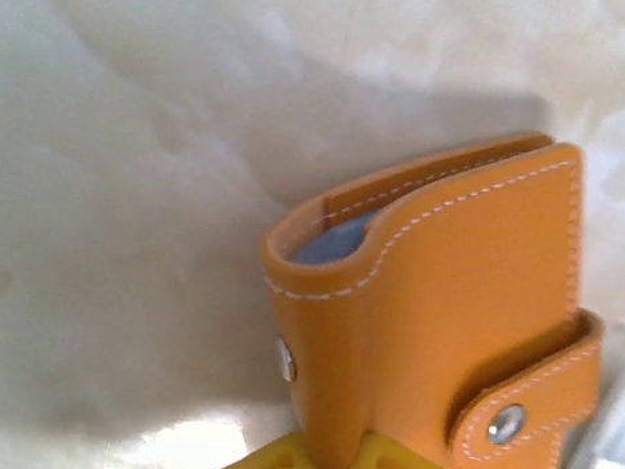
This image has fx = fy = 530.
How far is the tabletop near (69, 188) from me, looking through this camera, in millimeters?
~82 millimeters.
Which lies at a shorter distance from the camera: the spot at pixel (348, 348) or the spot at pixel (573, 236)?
The spot at pixel (348, 348).
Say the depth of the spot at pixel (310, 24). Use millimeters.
~89 millimeters.
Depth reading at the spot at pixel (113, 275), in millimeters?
~87 millimeters.
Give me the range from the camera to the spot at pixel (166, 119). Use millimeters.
~85 millimeters.
